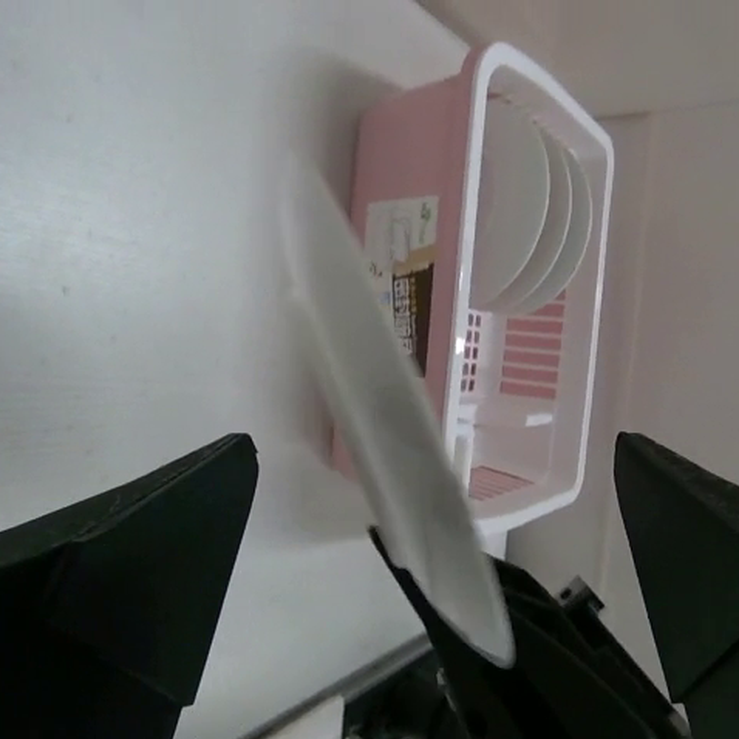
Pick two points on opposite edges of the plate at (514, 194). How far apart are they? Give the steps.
Real span ≈ 14.7 cm
Edge pixels: (503, 290), (521, 110)
Apparent span = √((521 - 503)² + (290 - 110)²) = 181 px
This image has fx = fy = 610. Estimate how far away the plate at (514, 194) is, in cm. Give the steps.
Depth = focal length × real span / apparent span = 610 × 14.7 / 181 = 49.5 cm
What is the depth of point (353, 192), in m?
0.55
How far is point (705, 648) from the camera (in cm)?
9.5
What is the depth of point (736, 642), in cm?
8.4
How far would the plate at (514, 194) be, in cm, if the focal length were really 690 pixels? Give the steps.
Depth = focal length × real span / apparent span = 690 × 14.7 / 181 = 56.0 cm
